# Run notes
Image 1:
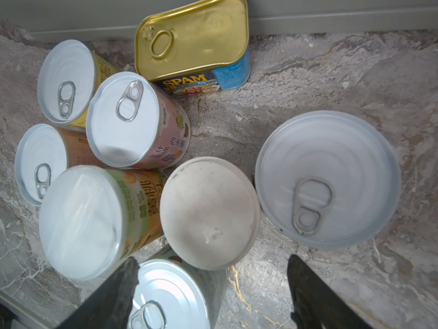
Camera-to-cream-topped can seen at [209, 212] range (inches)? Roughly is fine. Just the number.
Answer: 4
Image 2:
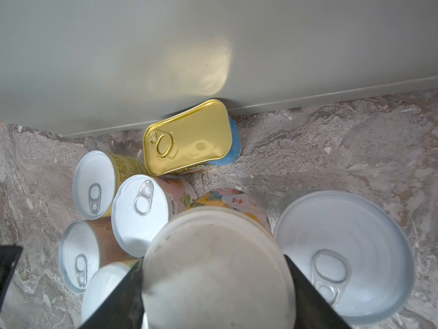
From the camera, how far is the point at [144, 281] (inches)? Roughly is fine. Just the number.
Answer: 3
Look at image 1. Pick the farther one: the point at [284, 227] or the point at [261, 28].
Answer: point at [261, 28]
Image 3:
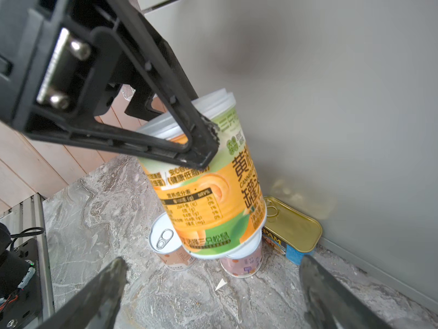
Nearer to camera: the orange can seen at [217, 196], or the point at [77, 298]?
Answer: point at [77, 298]
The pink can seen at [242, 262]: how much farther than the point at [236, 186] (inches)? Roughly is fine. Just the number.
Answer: 6
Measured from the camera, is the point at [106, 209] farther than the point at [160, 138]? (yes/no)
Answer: Yes.
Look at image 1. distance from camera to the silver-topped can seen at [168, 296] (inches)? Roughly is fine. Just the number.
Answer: 5
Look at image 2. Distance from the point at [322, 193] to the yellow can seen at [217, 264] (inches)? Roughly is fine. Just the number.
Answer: 4
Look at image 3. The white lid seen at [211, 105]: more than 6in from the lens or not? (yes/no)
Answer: No.
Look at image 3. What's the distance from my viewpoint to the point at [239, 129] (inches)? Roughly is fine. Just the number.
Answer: 4
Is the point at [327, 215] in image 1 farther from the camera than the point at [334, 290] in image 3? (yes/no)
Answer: Yes.
